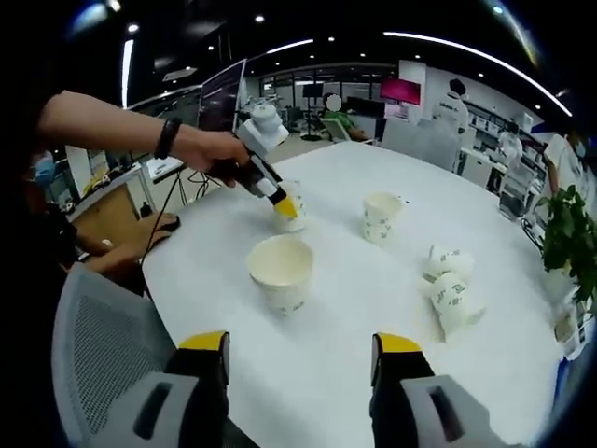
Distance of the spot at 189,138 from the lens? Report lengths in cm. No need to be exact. 22 cm
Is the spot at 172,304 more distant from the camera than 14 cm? yes
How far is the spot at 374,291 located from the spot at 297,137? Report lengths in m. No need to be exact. 4.71 m
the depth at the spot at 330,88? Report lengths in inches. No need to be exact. 156 in
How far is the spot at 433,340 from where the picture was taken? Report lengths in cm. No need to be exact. 21 cm
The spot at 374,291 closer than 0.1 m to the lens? no
